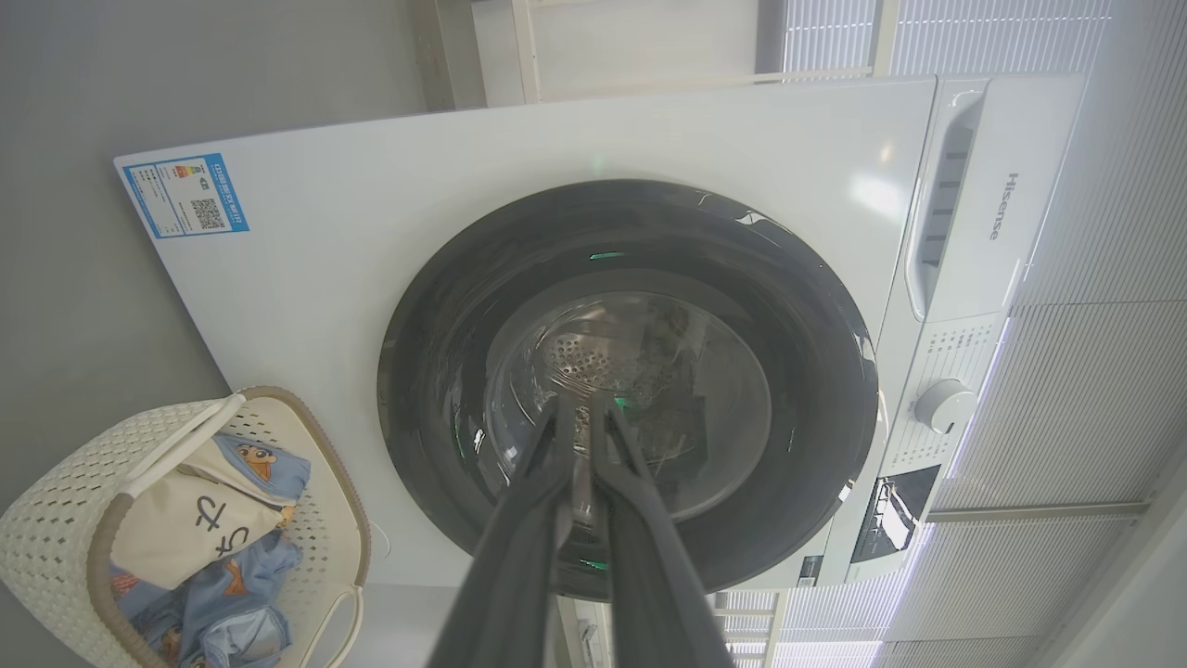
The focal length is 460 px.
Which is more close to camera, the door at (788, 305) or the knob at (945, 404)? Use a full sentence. Of the door at (788, 305) and the knob at (945, 404), the one in front from the camera's view is the door.
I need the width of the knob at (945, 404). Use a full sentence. The span of the knob at (945, 404) from edge to edge is 5.4 cm.
